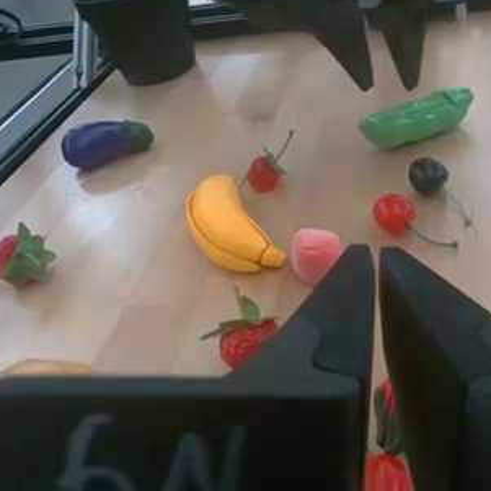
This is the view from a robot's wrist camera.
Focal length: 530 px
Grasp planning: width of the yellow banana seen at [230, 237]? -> 36 mm.
